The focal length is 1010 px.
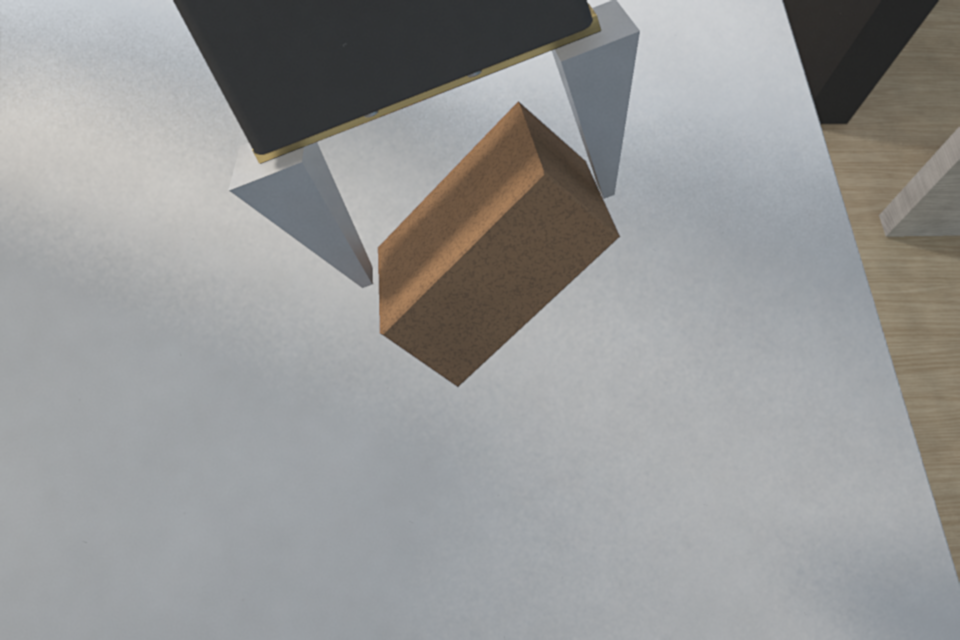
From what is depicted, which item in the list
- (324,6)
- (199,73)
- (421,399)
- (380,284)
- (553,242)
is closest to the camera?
(324,6)

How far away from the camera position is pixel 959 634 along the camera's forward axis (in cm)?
50.5

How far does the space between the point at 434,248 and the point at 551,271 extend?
42 millimetres

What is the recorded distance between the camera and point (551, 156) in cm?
33.3

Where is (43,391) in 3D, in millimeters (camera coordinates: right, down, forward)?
(-214, 35, 495)

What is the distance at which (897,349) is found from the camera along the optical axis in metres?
1.643

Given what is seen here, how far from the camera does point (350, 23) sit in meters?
0.292

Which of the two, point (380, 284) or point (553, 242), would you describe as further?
point (380, 284)

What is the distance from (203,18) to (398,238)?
0.372 ft

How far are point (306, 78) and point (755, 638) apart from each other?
1.143 ft

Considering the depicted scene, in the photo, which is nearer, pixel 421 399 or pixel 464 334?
pixel 464 334

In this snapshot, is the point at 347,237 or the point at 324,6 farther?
the point at 347,237

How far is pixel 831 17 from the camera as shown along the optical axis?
66.96 inches

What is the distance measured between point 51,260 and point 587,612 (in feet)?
1.072

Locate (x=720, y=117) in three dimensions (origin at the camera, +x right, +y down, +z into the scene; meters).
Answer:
(0.151, -0.127, 0.635)

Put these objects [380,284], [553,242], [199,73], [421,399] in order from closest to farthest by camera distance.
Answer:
[553,242] < [380,284] < [421,399] < [199,73]

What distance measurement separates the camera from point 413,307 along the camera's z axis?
0.330m

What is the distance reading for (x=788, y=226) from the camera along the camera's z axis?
60.4 cm

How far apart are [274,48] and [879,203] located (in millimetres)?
1671

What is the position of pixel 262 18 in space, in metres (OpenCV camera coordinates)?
(-0.062, -0.086, 0.289)

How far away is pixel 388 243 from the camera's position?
0.379 metres

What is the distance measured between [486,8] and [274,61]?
0.210 feet

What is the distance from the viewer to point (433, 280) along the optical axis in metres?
0.326
